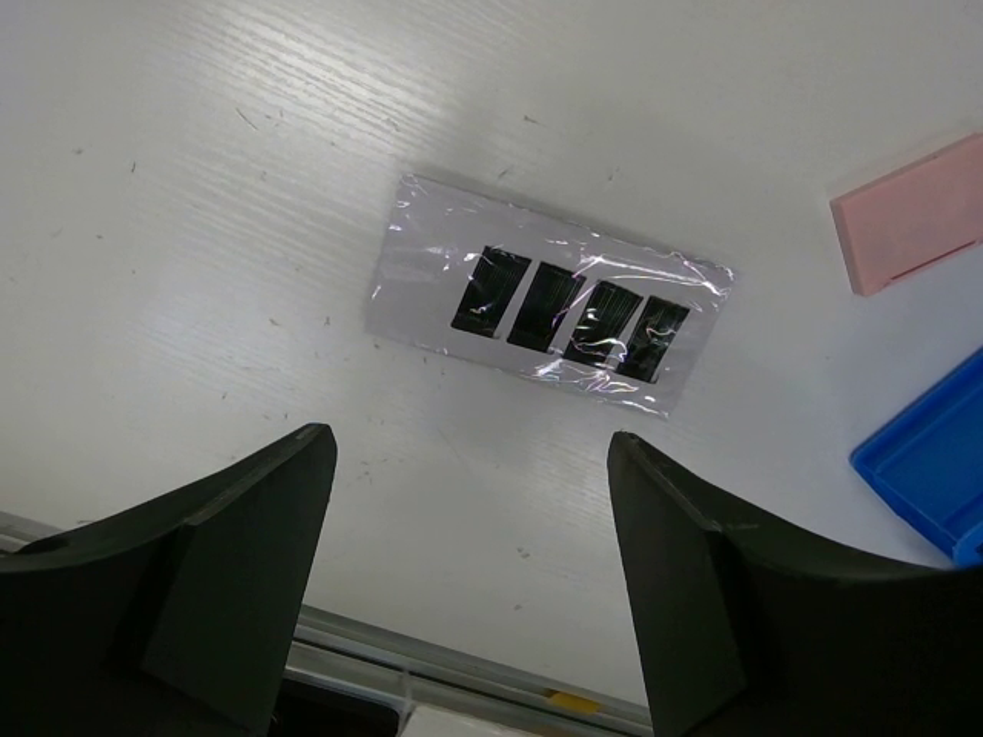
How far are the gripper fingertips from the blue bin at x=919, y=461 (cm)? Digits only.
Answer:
28.0
